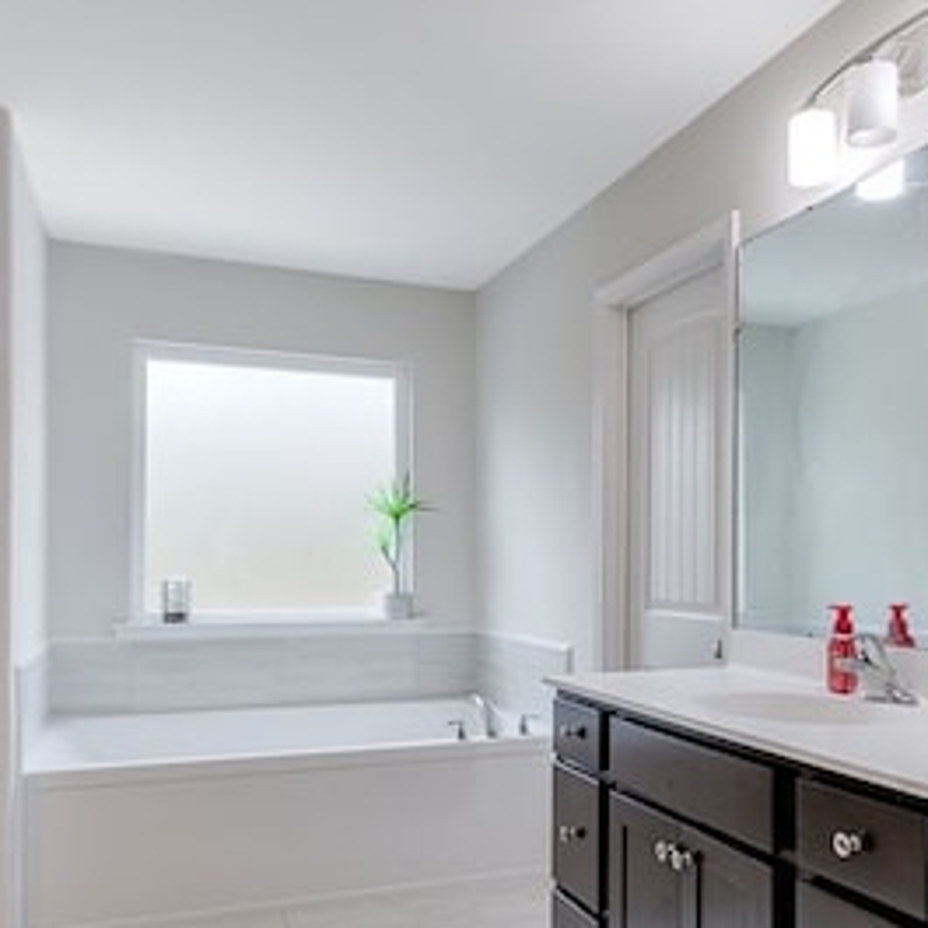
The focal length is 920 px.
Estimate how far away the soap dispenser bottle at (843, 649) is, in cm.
198.5
